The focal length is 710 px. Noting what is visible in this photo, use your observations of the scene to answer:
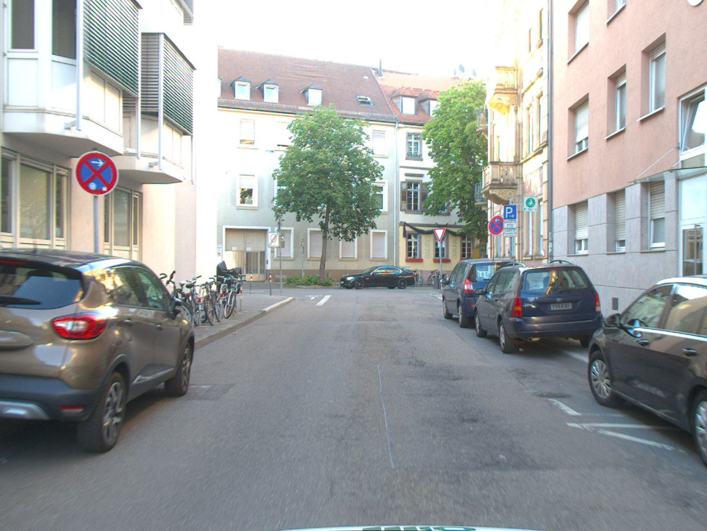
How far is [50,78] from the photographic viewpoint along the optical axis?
461 inches

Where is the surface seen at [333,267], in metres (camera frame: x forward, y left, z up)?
(53.96, 1.50, -0.11)

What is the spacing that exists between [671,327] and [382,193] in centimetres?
4977

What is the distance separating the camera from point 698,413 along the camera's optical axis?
5.71 meters

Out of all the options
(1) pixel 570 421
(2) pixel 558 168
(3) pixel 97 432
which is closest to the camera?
(3) pixel 97 432

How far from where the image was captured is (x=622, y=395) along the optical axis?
25.7 ft

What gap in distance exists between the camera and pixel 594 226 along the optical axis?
60.7ft

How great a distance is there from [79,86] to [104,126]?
1.34 m

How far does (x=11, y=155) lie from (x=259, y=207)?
131 feet

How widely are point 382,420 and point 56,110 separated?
7993 mm

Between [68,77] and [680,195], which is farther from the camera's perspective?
[680,195]

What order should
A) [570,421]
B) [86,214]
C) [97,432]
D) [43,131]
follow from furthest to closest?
[86,214], [43,131], [570,421], [97,432]

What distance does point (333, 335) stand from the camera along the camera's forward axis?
50.3 feet

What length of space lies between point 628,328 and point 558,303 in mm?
4596

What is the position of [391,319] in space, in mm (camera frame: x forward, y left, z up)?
(19845, -1057, -1429)

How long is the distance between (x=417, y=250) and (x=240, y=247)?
554 inches

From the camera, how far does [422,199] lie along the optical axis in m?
56.6

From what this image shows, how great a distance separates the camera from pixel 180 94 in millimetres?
17849

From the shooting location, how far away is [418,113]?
5784 centimetres

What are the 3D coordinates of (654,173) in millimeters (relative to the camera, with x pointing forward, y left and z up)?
(12308, -5277, 1538)

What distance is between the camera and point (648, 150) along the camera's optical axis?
48.8 feet

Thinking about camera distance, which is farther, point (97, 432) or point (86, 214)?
point (86, 214)

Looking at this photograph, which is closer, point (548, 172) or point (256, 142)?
point (548, 172)
